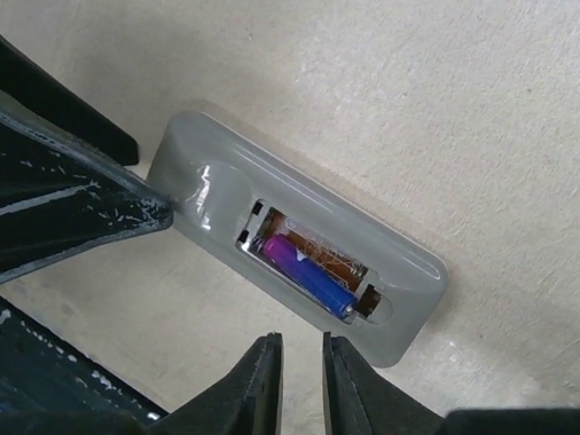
<question>Give the horizontal offset in the image from the fingertips to the purple battery.</question>
<answer>About 0.6 centimeters left, I think.</answer>
<question>Would a 3 centimeters advance of the TCP along its approach vector fall short of the purple battery?</question>
<answer>yes</answer>
